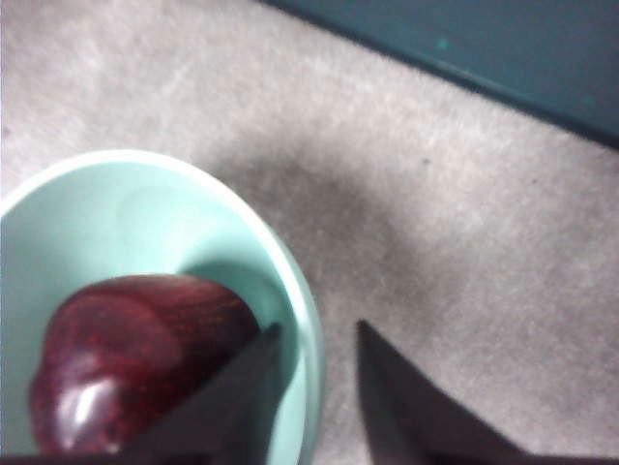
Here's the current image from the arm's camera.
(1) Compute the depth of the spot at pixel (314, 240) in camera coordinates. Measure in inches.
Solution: 6.2 inches
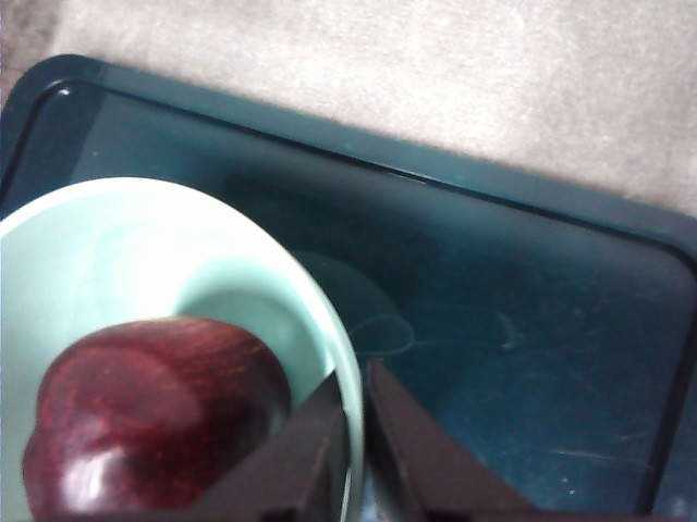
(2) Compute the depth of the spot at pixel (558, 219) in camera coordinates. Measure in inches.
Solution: 6.0 inches
